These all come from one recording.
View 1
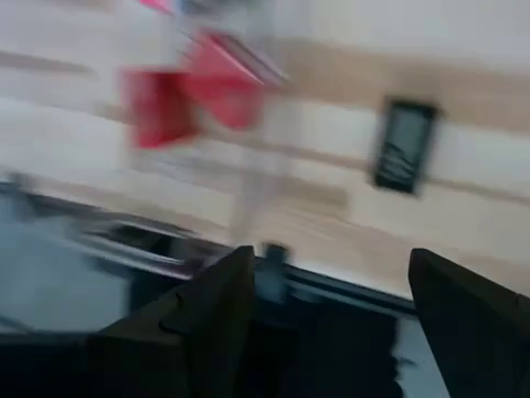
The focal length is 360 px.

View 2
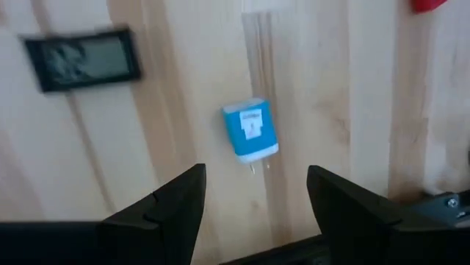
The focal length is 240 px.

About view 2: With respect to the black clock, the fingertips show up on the right side of the frame.
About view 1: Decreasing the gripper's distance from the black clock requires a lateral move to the right.
